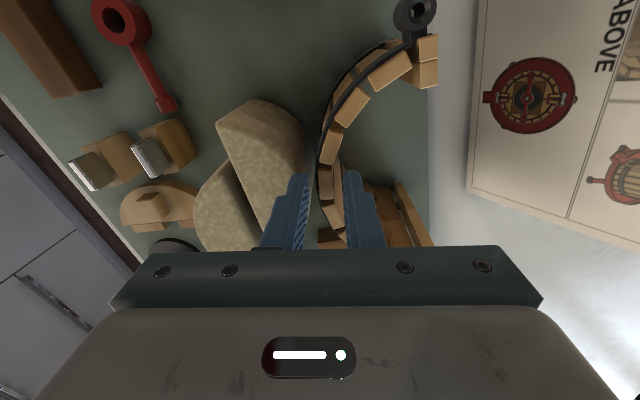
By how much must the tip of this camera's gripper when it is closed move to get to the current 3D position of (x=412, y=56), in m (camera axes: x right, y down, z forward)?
(0.046, -0.067, -0.031)

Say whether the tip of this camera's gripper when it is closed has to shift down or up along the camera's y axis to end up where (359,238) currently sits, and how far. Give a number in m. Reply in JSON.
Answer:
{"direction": "down", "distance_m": 0.025}

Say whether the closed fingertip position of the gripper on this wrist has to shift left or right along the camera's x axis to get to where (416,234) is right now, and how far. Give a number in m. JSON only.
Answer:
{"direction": "right", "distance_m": 0.077}

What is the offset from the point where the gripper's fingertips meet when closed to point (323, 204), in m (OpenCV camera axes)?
(-0.001, 0.013, 0.010)

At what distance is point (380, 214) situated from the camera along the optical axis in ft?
0.812

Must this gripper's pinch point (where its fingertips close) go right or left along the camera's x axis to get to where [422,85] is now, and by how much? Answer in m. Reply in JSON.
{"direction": "right", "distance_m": 0.049}

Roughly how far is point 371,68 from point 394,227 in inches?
5.64

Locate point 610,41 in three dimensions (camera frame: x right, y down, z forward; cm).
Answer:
(18.1, -9.9, 15.4)

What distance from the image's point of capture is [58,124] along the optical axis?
270mm

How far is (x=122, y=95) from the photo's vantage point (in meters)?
0.252

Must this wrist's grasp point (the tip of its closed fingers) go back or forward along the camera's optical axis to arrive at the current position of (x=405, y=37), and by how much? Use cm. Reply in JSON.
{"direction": "back", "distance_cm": 3.5}

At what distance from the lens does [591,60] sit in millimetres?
165

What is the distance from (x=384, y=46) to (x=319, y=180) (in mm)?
126

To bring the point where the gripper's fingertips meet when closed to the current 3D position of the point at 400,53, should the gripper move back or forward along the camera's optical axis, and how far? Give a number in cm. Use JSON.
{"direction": "back", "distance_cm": 4.2}

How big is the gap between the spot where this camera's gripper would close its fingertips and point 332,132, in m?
0.036

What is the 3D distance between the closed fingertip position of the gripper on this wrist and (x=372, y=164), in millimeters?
133

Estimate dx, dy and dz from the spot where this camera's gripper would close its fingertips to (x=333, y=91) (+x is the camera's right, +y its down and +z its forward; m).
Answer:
(0.008, -0.082, 0.047)

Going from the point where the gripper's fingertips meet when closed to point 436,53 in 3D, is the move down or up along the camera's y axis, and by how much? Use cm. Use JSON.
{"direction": "up", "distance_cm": 6.1}

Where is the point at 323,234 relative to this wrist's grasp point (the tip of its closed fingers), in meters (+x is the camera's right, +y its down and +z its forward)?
(0.001, 0.054, 0.154)
